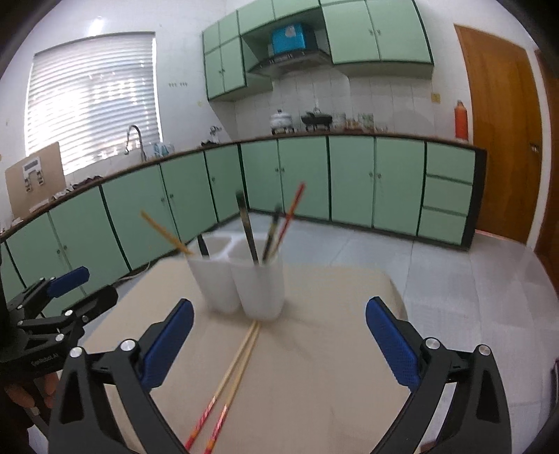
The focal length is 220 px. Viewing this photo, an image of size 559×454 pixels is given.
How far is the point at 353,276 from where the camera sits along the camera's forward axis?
41.3 centimetres

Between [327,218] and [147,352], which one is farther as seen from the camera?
[327,218]

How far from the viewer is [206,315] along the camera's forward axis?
354 mm

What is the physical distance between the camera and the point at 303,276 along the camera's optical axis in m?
0.435

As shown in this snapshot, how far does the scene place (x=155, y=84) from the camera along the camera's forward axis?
1.516m

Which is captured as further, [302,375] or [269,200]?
[269,200]

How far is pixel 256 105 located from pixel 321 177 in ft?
4.798

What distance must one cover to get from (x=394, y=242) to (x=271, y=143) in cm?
132.5

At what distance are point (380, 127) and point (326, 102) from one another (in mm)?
665

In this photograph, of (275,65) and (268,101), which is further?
(268,101)

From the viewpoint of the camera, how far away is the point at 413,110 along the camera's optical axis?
138.0 centimetres

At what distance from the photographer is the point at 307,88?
6.110 ft

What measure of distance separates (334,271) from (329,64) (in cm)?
210.6

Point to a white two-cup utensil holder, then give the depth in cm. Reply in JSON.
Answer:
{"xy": [241, 279], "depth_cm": 29.9}

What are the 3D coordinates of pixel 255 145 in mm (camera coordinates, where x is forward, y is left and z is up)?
(1900, 231, 877)

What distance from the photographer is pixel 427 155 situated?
1.100m

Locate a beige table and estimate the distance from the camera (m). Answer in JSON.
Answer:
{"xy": [314, 367], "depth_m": 0.249}

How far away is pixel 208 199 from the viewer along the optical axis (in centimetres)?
184.1

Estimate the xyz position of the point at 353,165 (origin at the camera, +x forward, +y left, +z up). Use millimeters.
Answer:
(1469, -549, 536)
